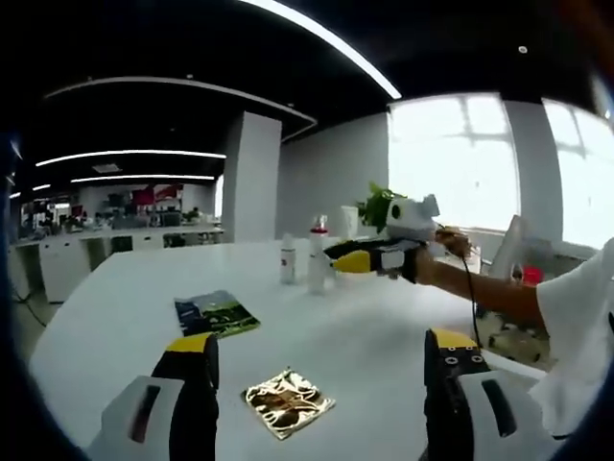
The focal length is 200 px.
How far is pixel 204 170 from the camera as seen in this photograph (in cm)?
439.9

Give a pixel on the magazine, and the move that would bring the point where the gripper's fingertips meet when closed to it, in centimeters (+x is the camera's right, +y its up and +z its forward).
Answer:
[217,314], offset (-16.1, -6.7, 16.4)

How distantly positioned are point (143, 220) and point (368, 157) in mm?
4410

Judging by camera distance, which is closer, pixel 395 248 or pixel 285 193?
pixel 395 248

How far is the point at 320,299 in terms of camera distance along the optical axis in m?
0.40

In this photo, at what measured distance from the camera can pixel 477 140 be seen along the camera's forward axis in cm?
155.8

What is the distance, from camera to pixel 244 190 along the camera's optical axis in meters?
2.68

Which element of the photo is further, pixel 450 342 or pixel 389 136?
pixel 389 136

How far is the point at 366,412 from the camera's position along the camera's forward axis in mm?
127

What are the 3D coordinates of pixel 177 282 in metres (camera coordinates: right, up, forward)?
(-0.344, -0.100, 0.409)

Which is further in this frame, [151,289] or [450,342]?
[151,289]

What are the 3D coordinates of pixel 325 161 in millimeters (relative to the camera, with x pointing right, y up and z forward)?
(138, 1310, 3136)

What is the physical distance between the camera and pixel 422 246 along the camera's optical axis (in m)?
0.28

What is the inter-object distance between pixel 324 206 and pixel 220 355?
3.10 m

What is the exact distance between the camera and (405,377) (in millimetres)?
168

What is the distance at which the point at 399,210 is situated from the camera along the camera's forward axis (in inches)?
11.80

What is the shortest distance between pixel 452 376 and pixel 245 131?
3198 millimetres

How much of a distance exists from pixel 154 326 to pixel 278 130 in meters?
3.32
